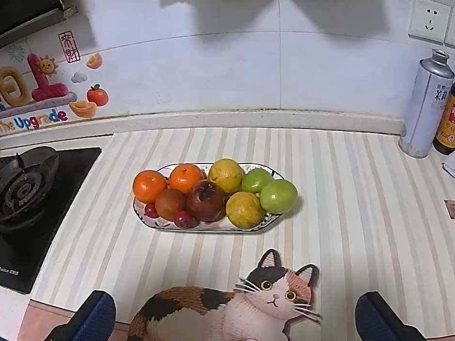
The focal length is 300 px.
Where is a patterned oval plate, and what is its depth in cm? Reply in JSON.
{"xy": [265, 226], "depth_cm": 47.6}
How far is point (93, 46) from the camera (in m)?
0.544
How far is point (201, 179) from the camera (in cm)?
53.1
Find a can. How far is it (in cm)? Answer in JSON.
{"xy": [426, 103], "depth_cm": 47.9}
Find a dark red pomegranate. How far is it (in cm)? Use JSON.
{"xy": [207, 200], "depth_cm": 46.3}
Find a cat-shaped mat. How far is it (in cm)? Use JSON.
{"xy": [226, 310], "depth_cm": 41.2}
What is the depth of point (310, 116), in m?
0.639
